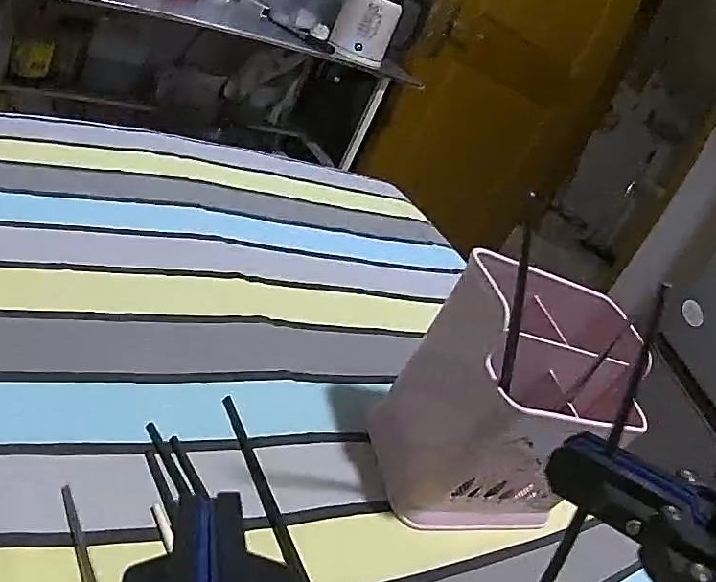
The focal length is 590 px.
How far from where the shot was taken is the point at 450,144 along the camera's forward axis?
180.5 centimetres

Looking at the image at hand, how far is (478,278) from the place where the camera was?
323mm

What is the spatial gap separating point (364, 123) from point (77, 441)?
133.9cm

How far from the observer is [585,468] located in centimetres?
17.7

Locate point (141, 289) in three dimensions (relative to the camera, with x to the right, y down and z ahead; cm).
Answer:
(-14.8, -0.3, 38.8)

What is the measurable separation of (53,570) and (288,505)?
0.433ft

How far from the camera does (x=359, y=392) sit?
1.349 feet

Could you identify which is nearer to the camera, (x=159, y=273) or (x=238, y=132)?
(x=159, y=273)

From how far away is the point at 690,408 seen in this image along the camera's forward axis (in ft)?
3.597

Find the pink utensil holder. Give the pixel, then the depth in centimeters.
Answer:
(492, 438), 30.1 centimeters

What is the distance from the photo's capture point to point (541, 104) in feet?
6.173

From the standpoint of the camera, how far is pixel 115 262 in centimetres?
39.8

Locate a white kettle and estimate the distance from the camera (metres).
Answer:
(372,21), 1.310 metres

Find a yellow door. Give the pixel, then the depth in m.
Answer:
(530, 16), 1.609 m

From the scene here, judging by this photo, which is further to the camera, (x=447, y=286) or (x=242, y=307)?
(x=447, y=286)

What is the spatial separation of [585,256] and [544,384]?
3.623 metres

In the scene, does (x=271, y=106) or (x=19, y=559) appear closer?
(x=19, y=559)

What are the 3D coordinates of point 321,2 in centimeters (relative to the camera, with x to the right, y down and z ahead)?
(-5.5, -75.3, 142.1)

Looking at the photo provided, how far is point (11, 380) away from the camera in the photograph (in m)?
0.277

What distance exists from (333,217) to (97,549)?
0.452 metres
